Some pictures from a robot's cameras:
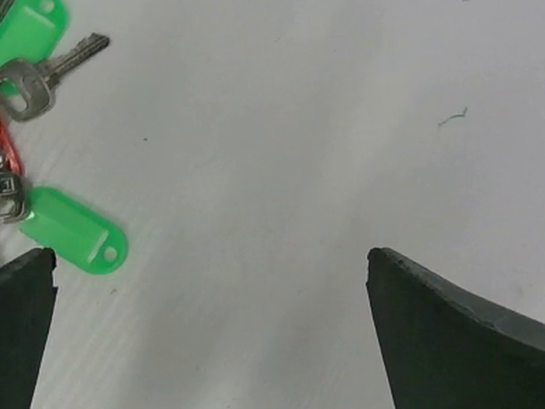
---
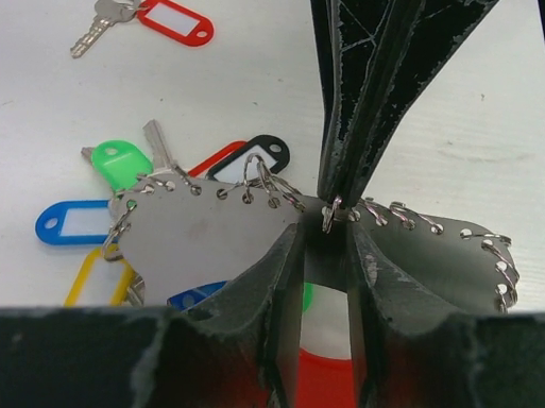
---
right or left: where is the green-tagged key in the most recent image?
Left.
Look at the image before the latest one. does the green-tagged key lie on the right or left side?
Left.
